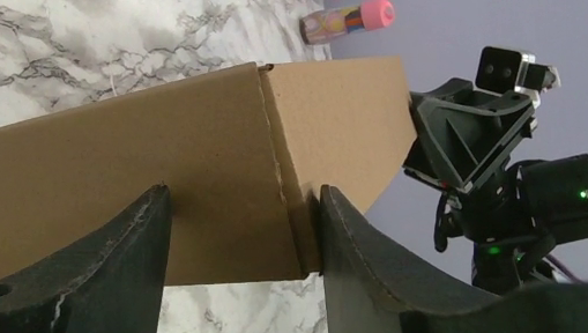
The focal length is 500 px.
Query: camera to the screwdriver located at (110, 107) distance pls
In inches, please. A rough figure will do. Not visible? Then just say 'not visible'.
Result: not visible
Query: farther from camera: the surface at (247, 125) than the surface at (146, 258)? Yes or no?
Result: yes
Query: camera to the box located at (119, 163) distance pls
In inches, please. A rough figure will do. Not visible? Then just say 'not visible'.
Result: approx. 6 inches
